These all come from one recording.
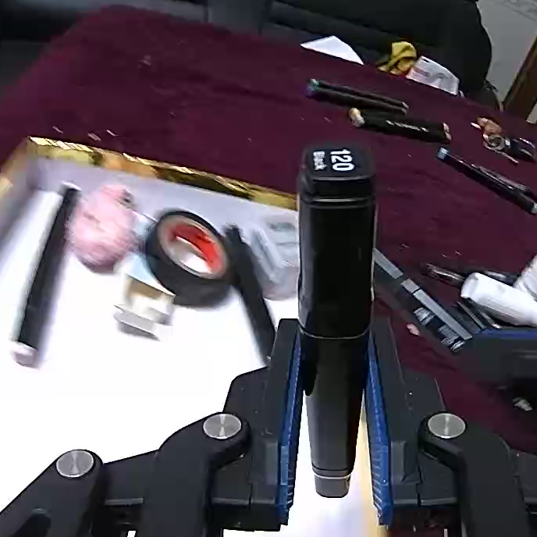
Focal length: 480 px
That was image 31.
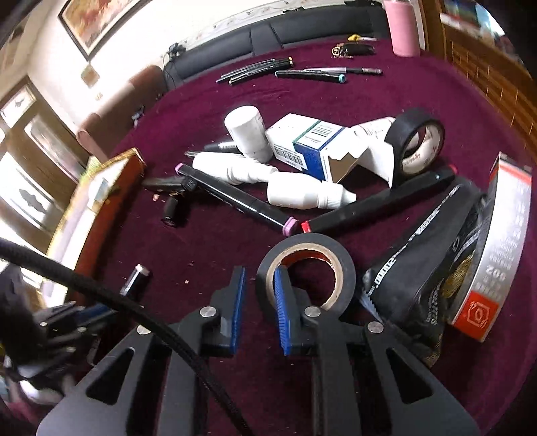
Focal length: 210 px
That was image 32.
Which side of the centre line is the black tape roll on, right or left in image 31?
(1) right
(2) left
(2) left
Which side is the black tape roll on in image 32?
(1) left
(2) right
(2) right
